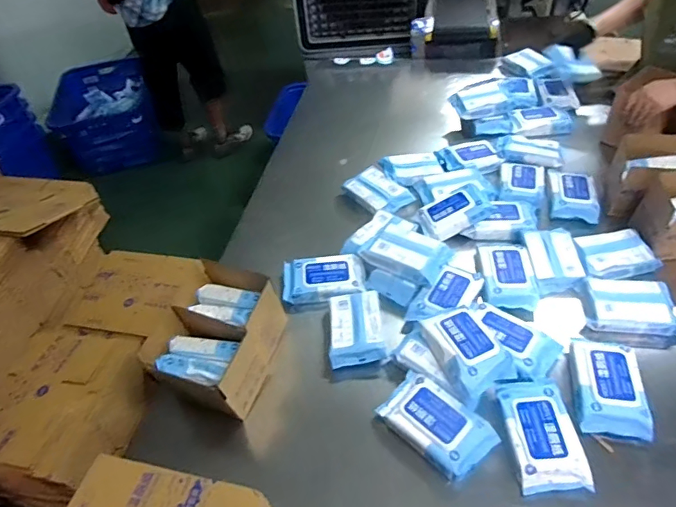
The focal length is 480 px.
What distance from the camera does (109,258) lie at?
113.0cm

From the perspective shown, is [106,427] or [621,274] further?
[621,274]

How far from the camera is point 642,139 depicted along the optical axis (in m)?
1.124

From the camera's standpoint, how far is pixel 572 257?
1024mm

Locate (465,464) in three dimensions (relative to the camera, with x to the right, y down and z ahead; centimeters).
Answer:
(20.2, 33.5, 75.8)

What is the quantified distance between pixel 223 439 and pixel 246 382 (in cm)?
17.3

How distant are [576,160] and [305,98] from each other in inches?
37.14

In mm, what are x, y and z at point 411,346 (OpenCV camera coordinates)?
(139, 174, 898)

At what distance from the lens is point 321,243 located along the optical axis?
3.704 ft

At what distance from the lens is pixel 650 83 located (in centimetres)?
120.1

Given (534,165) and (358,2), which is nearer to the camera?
(534,165)

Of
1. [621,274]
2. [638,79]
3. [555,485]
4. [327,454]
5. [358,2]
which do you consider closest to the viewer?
[555,485]

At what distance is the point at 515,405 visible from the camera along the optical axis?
0.799m

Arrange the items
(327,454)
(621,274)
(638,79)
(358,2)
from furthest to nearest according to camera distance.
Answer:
(358,2)
(638,79)
(621,274)
(327,454)

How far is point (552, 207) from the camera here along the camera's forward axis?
1156 mm

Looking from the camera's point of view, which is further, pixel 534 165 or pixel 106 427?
pixel 534 165

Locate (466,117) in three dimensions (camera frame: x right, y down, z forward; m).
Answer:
(0.386, -0.408, 1.431)

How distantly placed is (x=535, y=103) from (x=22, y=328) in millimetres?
1507

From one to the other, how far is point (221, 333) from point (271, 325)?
122mm

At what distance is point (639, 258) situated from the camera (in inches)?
39.40

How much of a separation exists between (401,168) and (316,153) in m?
0.275

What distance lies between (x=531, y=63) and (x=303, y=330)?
1.334 m

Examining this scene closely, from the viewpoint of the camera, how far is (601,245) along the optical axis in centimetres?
103.3
